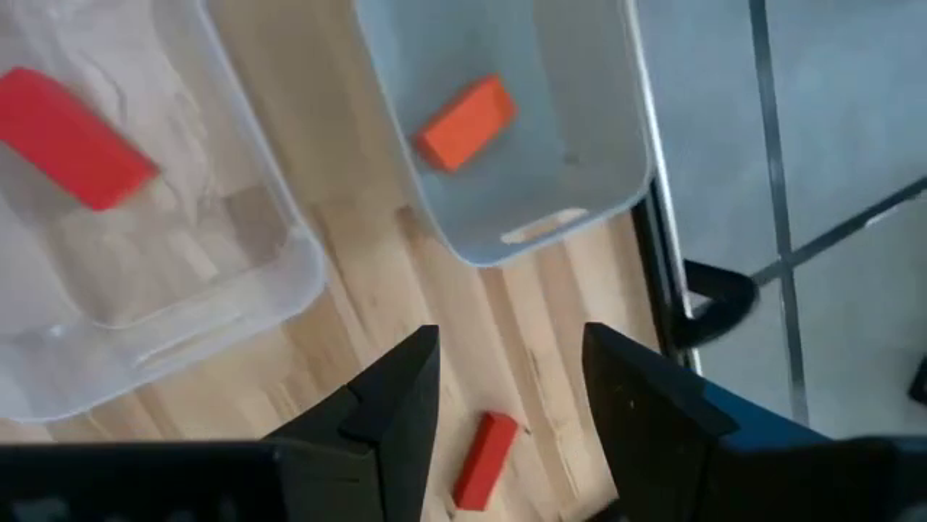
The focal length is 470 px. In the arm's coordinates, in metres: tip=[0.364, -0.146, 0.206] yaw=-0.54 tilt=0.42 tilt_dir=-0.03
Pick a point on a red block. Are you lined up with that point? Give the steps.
Red block: pixel (478, 479)
Going straight down, the gripper lands at: (369, 242)
Offset right in the image ≈ 0.076 m
Offset up in the image ≈ -0.184 m
Image right, in the arm's axes = (cos(yaw), sin(yaw)) = (cos(-0.54), sin(-0.54)) = (0.858, -0.514)
Image up, in the arm's axes = (-sin(yaw), cos(yaw)) = (0.514, 0.858)
Move = offset right · image right + offset up · image up = 0.076 · (0.858, -0.514) + (-0.184) · (0.514, 0.858) = (-0.029, -0.197) m
Target = tip + move = (0.364, -0.146) + (-0.029, -0.197) = (0.335, -0.343) m
Length of the move = √((-0.029)² + (-0.197)²) = 0.199 m
Lined up (within 0.02 m)? 0.199 ≥ 0.02, so no
